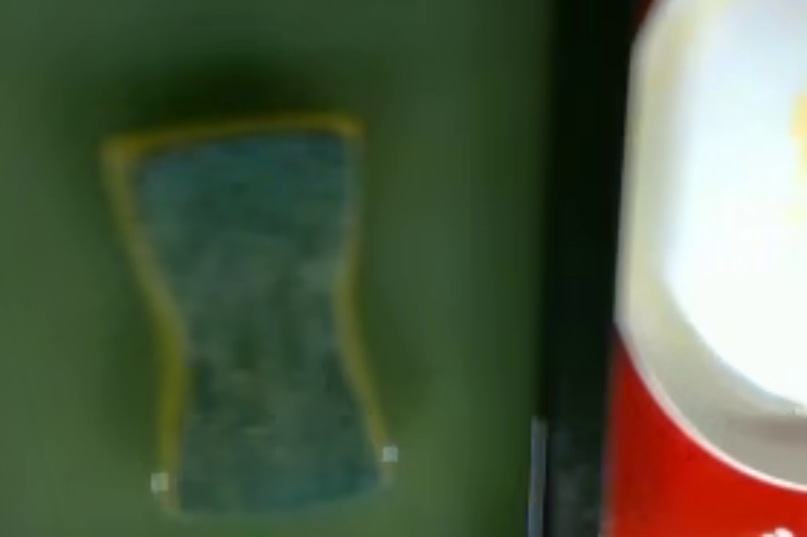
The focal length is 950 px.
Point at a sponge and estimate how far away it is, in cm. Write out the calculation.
Location: (233, 193)
Edges: (229, 126), (275, 510)
Size in the image = sqrt((275 - 229)^2 + (510 - 126)^2) = 387 px
Actual size ≈ 9.2 cm
Distance from the camera = focal length * actual size / size in the image = 950 * 9.2 / 387 = 22.6 cm
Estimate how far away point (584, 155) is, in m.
0.236
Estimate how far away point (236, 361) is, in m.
0.219
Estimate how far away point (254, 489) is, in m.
0.230
